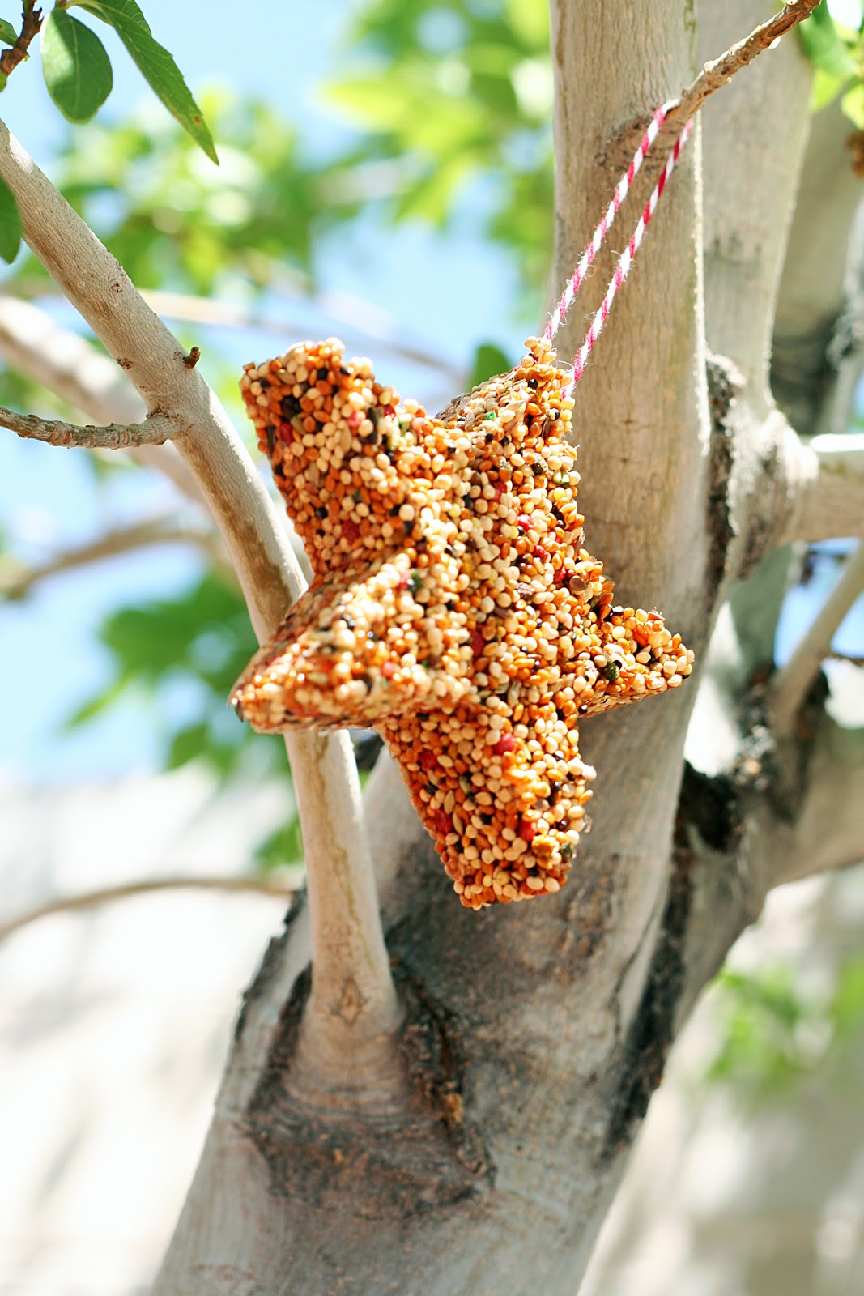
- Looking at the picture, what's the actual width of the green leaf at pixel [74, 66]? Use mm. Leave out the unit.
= 16
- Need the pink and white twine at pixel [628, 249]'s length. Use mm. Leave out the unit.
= 76
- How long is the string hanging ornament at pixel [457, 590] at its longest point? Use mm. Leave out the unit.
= 184
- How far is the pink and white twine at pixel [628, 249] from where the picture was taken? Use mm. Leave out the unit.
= 462
